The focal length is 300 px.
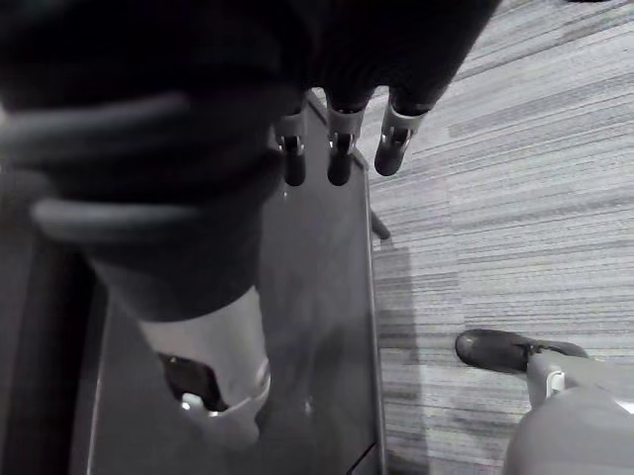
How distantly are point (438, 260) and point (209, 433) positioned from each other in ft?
1.821

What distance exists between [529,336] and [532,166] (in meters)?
0.314

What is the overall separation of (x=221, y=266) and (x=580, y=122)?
0.740 meters

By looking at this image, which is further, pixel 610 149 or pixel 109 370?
pixel 610 149

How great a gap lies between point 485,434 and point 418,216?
420mm

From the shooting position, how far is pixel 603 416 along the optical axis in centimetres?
15.5

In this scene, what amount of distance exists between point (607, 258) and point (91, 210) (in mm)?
679

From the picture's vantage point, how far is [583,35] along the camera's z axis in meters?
0.567

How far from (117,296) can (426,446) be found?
65.1 cm

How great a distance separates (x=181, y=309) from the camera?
68mm

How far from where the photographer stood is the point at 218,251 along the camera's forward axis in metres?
0.062

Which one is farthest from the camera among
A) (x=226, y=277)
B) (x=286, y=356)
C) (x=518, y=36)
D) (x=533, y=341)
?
(x=518, y=36)

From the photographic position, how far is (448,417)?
53.8 cm

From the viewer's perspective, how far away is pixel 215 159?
0.050m

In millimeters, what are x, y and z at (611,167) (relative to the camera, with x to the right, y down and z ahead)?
(523, -135, 502)

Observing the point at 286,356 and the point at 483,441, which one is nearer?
the point at 286,356

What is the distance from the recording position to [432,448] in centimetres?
53.9

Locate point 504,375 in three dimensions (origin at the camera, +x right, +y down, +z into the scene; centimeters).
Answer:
(33.8, 22.2, 50.9)

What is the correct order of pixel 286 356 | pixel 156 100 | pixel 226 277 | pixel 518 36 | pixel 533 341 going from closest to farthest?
pixel 156 100 < pixel 226 277 < pixel 286 356 < pixel 533 341 < pixel 518 36

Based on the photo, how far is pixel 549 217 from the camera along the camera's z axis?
53.0 centimetres

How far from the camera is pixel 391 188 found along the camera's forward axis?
2.278ft

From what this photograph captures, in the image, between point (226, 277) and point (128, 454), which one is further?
point (128, 454)

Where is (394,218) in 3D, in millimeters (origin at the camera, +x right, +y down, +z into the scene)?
(196, -65, 674)
